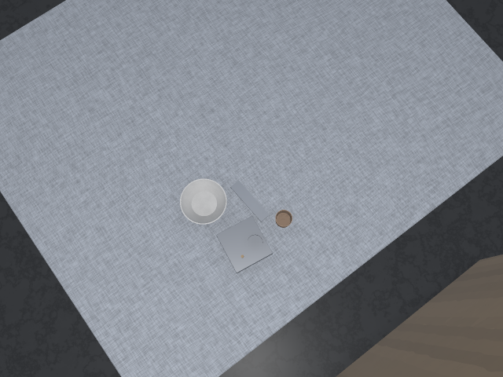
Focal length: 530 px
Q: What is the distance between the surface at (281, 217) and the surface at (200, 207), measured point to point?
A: 185 millimeters
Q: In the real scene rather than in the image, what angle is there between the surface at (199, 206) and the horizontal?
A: 0 deg
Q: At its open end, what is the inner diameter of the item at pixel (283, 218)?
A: 35 millimeters
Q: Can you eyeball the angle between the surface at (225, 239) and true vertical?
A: 90 deg
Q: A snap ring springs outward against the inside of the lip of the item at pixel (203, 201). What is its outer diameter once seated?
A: 100 millimeters
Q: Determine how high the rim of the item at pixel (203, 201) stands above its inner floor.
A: 25 millimeters
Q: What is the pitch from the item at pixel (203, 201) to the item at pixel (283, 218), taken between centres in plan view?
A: 183 millimeters
